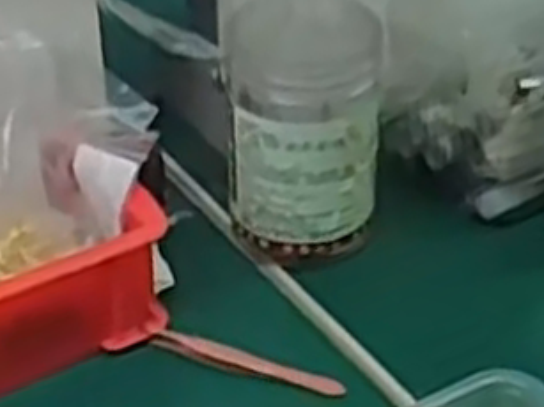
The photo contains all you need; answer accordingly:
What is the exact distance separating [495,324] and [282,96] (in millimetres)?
141

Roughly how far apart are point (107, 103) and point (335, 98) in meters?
0.102

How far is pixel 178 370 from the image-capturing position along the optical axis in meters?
0.497

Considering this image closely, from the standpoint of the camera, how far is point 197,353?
496 millimetres

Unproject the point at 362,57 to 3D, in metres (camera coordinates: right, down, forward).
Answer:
(0.036, -0.058, 0.516)

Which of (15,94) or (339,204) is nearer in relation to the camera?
(15,94)

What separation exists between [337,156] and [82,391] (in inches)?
5.42

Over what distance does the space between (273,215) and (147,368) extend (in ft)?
0.275

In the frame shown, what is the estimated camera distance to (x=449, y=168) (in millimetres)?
577

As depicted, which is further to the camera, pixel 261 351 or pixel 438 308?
pixel 438 308

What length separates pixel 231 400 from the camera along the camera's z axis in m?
0.489

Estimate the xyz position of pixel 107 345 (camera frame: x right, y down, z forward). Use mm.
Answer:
(-64, 56, 498)

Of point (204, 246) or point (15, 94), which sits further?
point (204, 246)

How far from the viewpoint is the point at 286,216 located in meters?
0.528

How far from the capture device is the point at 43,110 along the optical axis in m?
0.494

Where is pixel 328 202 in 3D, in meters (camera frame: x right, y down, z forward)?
(0.023, 0.000, 0.527)

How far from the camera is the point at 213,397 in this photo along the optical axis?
0.490m

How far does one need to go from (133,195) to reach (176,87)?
5.68 inches

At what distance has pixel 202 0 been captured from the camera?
597 millimetres

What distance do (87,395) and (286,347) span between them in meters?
0.080

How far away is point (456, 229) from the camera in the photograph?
570 millimetres
